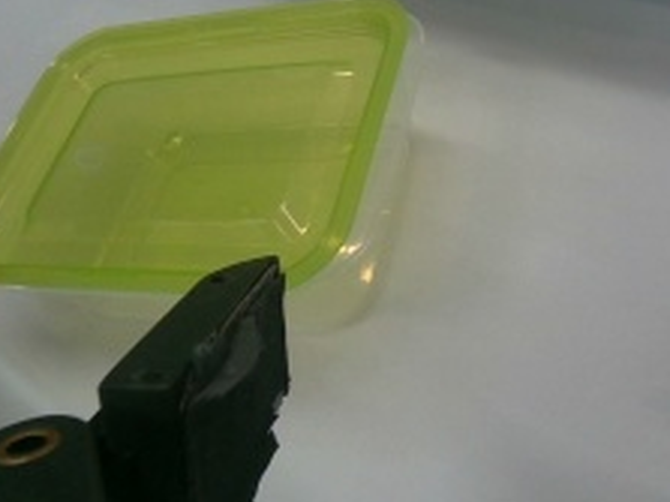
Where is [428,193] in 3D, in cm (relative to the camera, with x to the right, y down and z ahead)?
(3.3, -2.0, 22.7)

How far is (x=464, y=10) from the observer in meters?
0.267

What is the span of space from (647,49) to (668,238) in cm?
7.9

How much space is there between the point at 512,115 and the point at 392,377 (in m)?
0.103

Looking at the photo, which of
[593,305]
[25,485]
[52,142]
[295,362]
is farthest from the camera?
[52,142]

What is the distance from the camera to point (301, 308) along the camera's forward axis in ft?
0.737

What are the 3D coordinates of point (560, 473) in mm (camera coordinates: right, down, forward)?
(58, 58, 162)

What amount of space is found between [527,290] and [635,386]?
4.3 centimetres

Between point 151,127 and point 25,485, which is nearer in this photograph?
point 25,485

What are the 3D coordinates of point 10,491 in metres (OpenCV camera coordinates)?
(-0.029, 0.022, 0.066)

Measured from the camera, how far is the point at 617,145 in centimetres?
20.4

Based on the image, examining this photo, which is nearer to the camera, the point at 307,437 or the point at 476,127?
the point at 307,437

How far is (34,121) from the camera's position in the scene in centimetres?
26.2

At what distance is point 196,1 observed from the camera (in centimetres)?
35.3

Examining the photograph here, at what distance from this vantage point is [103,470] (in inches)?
2.82

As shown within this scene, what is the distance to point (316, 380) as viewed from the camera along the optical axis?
20.8cm

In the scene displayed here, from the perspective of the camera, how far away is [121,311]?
25.8 centimetres

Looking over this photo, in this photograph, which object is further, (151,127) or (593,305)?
(151,127)

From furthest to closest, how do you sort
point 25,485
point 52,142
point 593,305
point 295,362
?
point 52,142 → point 295,362 → point 593,305 → point 25,485

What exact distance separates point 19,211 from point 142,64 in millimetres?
73

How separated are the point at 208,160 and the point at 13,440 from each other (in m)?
0.195

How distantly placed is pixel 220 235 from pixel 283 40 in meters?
0.075

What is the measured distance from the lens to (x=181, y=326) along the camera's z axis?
84mm
